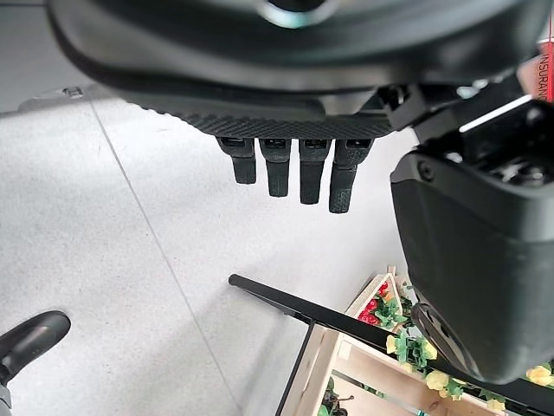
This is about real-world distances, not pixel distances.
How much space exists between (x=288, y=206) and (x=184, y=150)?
1.300ft

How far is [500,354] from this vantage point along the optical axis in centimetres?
7.0

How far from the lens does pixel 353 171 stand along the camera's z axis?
0.479 ft

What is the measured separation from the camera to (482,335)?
7.2 centimetres

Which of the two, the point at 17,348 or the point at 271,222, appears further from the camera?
the point at 271,222

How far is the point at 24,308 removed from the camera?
47.2 centimetres

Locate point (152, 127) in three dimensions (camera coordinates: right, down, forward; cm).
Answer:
(-30.9, -20.0, 59.6)

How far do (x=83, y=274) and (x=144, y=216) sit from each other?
0.16m

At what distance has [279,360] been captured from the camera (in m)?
0.94

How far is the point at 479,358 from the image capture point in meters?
0.08

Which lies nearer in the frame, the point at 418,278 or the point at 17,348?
the point at 418,278

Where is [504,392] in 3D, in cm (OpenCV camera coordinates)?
(28.2, 23.1, 34.3)

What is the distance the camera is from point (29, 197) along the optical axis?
18.41 inches

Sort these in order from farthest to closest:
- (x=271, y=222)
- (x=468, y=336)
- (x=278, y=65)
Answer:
(x=271, y=222) → (x=468, y=336) → (x=278, y=65)

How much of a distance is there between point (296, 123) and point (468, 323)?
0.08 meters

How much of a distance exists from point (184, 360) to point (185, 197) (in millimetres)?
421

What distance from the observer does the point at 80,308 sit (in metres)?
0.53

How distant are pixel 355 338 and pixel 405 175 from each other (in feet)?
1.53

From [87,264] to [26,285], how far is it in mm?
95

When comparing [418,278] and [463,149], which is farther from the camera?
[418,278]

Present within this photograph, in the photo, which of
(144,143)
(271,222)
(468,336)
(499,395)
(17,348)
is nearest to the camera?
(468,336)

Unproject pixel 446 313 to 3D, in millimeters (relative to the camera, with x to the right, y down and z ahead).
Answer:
(48, 29, 81)

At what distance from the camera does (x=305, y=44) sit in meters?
0.05
